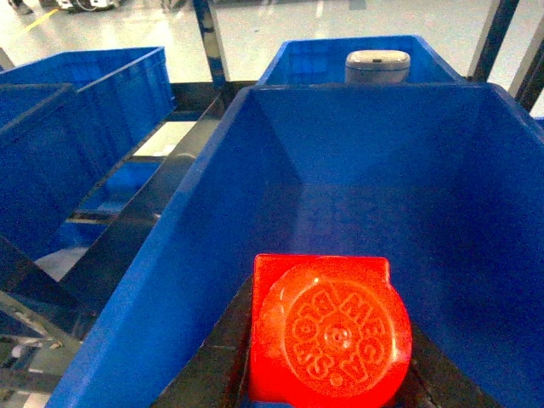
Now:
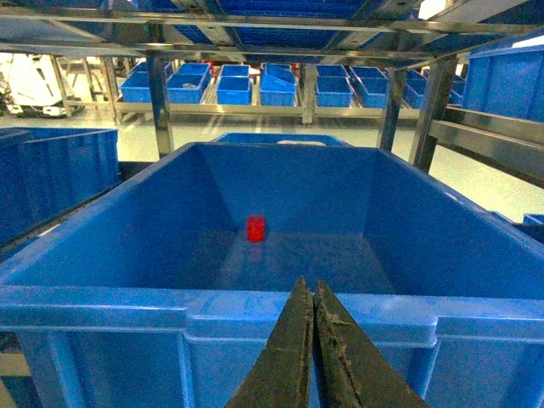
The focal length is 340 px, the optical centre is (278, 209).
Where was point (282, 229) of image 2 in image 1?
[354, 183]
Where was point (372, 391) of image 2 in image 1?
on the gripper
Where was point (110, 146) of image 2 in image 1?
[159, 70]
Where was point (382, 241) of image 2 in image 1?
[479, 213]
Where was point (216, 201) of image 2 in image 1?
[278, 155]
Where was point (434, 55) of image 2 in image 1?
out of view
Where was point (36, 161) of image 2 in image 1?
[86, 112]
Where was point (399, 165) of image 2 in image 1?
[523, 127]
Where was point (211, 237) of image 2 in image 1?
[274, 196]
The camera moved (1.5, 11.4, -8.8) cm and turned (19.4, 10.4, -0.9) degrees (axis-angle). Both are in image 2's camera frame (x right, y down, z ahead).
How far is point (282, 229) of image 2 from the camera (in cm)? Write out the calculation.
Match in image 1: (354, 183)
Lens distortion: small
With the camera's turn undone = (354, 183) rotated by (-19.4, -10.4, 0.9) degrees = (291, 301)
Shift in y = 301 - 229 = 72 px
Pixels from centre = 301 - 209 = 92 px
Depth = (focal length · move down - pixels from centre · move ahead) / shift = (340 · 11.4 - 92 · (-8.8)) / 72 = (3876 - (-809.6)) / 72 = 4685.6 / 72 = 65.1 cm
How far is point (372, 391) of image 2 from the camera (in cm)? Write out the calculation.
Match in image 1: it moves with the camera, so can't triangulate
Depth ≈ 6.1 cm
